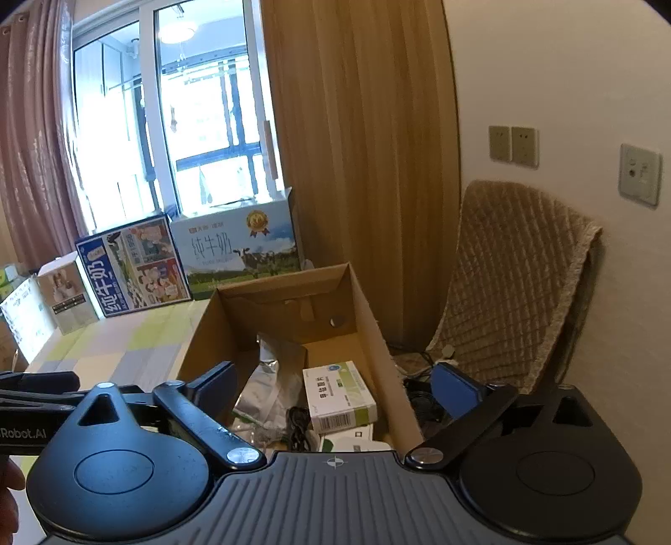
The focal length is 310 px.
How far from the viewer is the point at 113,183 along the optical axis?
2123 mm

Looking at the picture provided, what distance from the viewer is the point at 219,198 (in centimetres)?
302.1

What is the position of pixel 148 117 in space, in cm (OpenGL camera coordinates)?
(-105.5, 97.7, -135.4)

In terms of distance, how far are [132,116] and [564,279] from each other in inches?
137.29

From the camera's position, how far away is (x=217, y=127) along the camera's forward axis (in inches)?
108.43

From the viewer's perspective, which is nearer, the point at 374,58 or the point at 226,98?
the point at 374,58

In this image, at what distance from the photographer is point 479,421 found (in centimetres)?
6.8

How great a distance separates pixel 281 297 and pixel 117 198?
2.63 metres

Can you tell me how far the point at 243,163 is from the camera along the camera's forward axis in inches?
117.61

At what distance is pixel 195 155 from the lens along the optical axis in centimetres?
279.7

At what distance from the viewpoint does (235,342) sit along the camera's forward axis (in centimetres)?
49.8

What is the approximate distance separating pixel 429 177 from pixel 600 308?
56.7 centimetres

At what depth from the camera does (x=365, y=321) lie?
1.313 ft

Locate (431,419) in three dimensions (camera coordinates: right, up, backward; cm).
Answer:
(24.3, -32.2, -70.8)

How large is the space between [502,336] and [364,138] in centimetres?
58.8

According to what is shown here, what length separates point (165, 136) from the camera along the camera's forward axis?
1445 millimetres

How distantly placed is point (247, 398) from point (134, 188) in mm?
3065

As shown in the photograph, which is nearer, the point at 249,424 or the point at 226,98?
the point at 249,424

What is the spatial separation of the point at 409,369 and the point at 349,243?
38.2cm

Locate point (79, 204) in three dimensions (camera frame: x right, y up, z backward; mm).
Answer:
(-1395, 466, -1243)

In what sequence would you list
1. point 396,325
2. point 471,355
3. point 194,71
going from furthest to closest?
point 194,71, point 396,325, point 471,355

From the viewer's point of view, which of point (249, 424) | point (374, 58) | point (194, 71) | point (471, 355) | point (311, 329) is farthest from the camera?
point (194, 71)
